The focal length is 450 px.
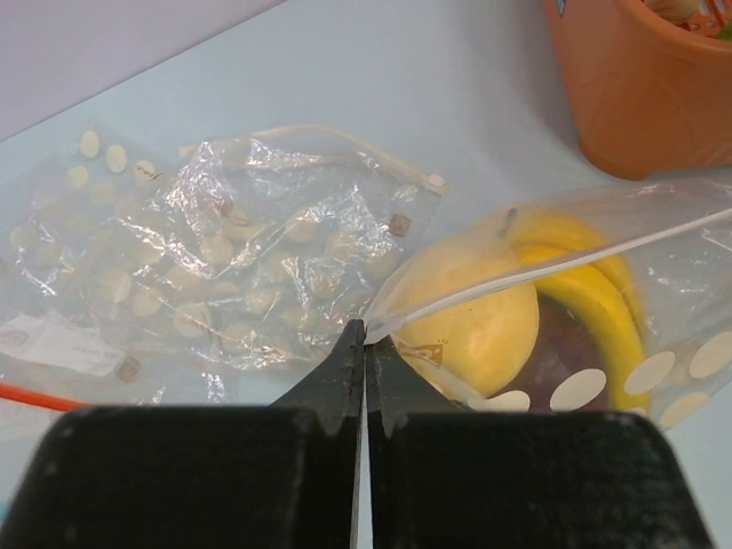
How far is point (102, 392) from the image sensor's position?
0.376 m

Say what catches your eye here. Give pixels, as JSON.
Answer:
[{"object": "zipper", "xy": [572, 262]}]

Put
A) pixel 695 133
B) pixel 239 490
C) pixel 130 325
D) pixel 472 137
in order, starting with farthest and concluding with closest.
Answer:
pixel 472 137
pixel 130 325
pixel 695 133
pixel 239 490

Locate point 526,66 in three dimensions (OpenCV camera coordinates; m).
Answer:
(0.172, -0.222, 0.487)

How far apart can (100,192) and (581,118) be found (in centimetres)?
48.8

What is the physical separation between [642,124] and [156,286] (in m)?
0.423

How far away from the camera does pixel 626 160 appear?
1.286 feet

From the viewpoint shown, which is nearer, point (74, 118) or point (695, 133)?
point (695, 133)

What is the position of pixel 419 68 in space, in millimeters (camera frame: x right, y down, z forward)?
(56, -229, 506)

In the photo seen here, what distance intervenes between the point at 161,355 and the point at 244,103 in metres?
0.297

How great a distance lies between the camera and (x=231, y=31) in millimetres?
556

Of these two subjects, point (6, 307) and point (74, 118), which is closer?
point (6, 307)

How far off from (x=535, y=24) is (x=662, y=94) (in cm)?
25.2

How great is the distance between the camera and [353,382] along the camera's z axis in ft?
0.307

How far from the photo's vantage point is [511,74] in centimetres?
48.6

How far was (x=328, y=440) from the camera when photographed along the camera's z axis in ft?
0.140

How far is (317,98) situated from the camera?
19.79 inches

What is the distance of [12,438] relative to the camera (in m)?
0.375
